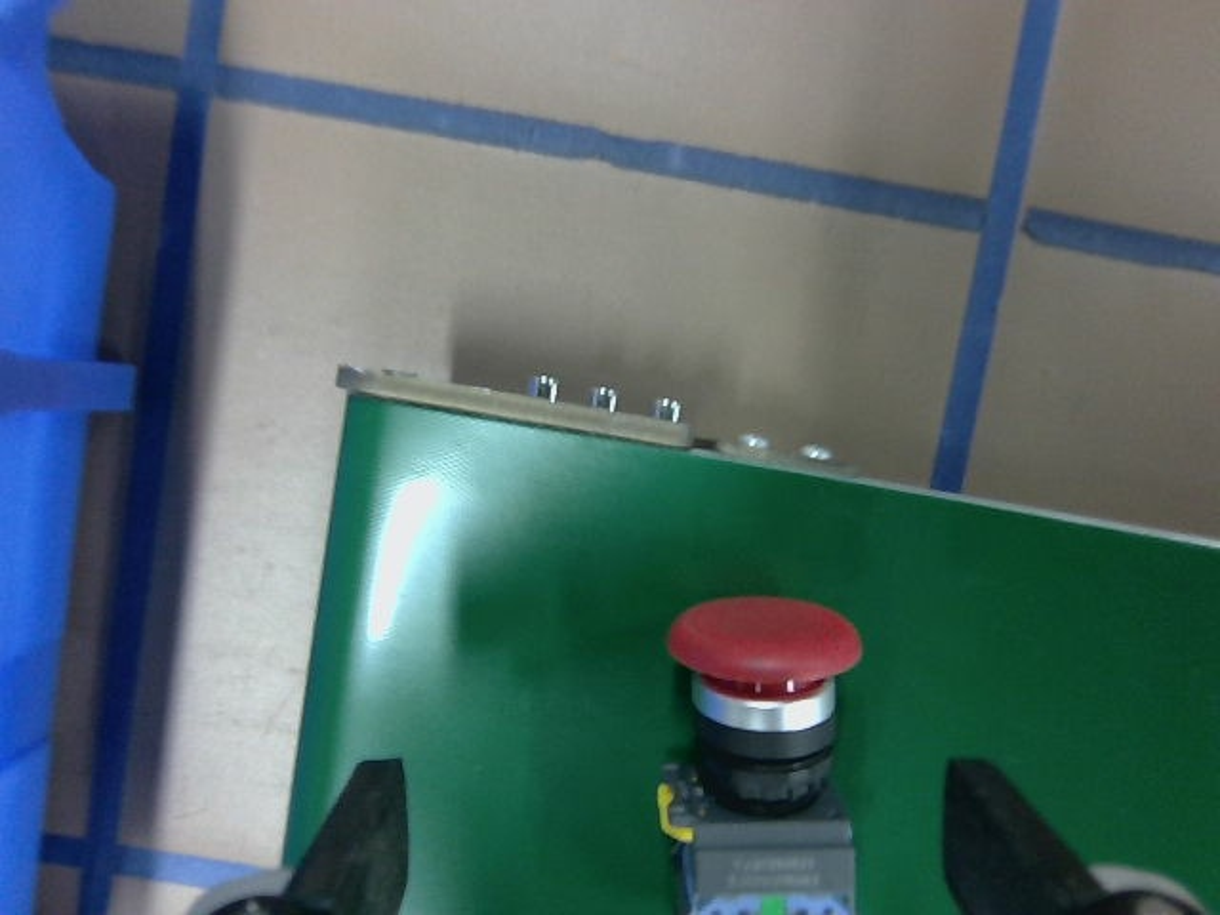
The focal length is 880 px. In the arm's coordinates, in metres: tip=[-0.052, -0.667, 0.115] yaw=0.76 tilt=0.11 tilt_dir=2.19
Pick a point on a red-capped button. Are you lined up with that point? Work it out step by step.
Red-capped button: at (763, 658)
Going straight down, the gripper lands at: (667, 706)
Gap right in the image ≈ 0.019 m
Gap up in the image ≈ 0.015 m
Image right, in the arm's axes = (cos(yaw), sin(yaw)) = (cos(0.76), sin(0.76)) = (0.725, 0.689)
Image up, in the arm's axes = (-sin(yaw), cos(yaw)) = (-0.689, 0.725)
Move = gap right * image right + gap up * image up = 0.019 * (0.725, 0.689) + 0.015 * (-0.689, 0.725) = (0.003, 0.024) m
New position = tip + move = (-0.052, -0.667) + (0.003, 0.024) = (-0.049, -0.643) m
Distance to move = sqrt(0.003^2 + 0.024^2) = 0.024 m
Lined up (within 0.02 m)? 0.024 >= 0.02, so no
